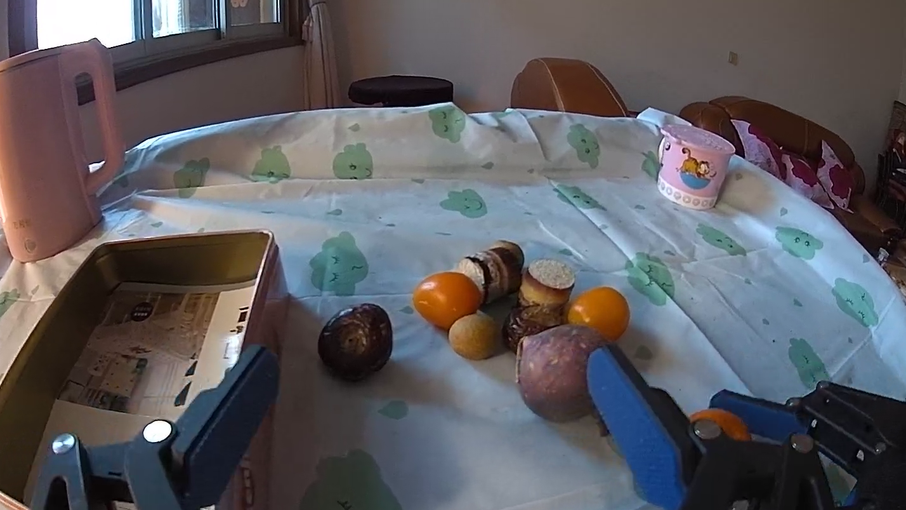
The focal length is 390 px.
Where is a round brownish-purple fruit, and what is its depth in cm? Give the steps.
Location: (356, 338)
Opposite edges: (345, 310), (368, 376)
Size in pixels = sqrt((368 - 345)^2 + (376 - 310)^2) = 70 px
Physical size ≈ 3.6 cm
Distance = focal length * physical size / size in pixels = 390 * 3.6 / 70 = 20.1 cm
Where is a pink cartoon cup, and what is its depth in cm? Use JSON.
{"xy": [695, 155], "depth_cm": 36.7}
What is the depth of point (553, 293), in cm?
22.2
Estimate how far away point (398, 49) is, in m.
2.337
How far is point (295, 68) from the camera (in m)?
2.055
